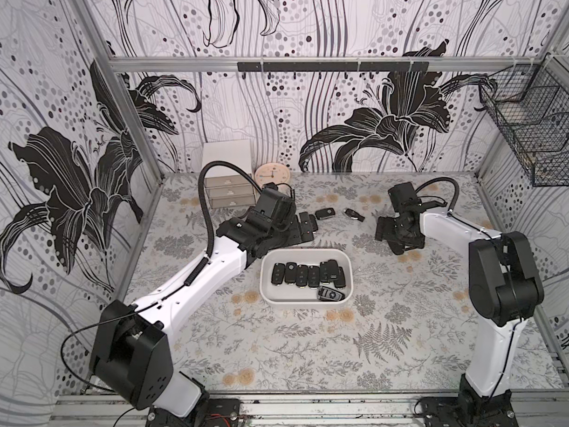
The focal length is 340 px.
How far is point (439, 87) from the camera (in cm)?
102.4
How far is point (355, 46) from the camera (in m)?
0.920
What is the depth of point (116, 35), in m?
0.886
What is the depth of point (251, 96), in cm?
103.8
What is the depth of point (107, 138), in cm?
95.9
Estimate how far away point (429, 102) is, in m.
1.064
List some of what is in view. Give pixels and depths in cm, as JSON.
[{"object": "black car key audi", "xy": [329, 269], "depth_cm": 96.7}, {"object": "white storage tray", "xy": [286, 293], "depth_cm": 94.3}, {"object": "black car key", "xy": [313, 273], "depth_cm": 96.0}, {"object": "silver black bmw key", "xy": [325, 293], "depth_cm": 92.7}, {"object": "black car key front", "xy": [301, 271], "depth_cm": 96.8}, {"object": "black car key", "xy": [339, 282], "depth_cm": 95.3}]
